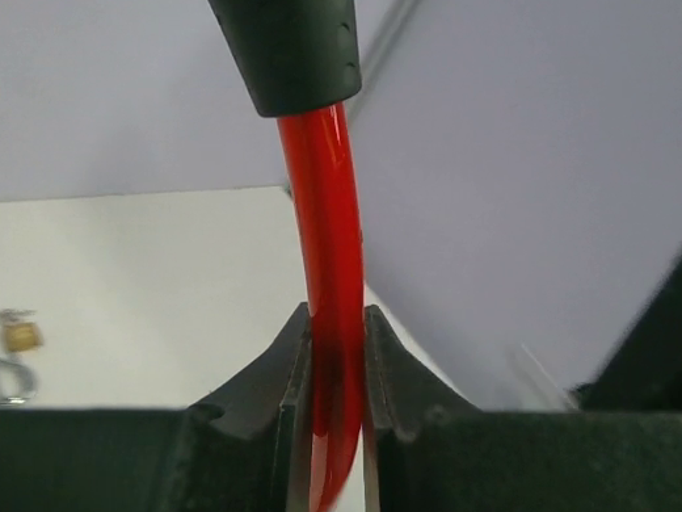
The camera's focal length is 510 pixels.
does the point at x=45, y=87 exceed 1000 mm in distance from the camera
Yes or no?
No.

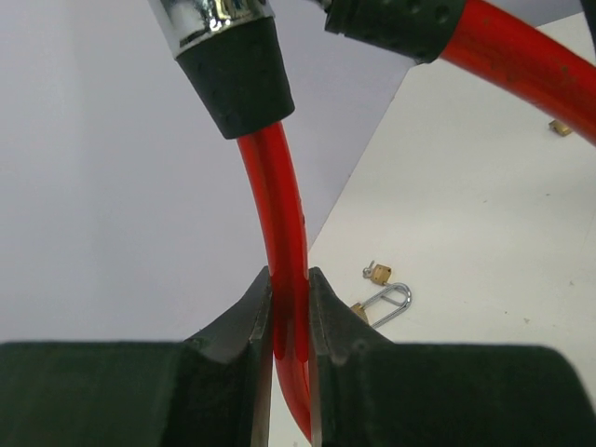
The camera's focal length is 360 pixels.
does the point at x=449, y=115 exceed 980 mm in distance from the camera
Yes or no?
No.

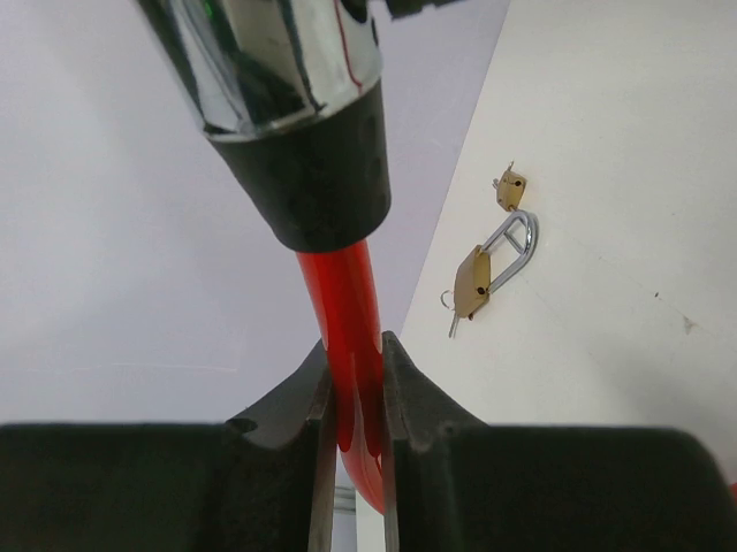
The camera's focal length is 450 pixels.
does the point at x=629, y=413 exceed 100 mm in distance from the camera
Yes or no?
Yes.

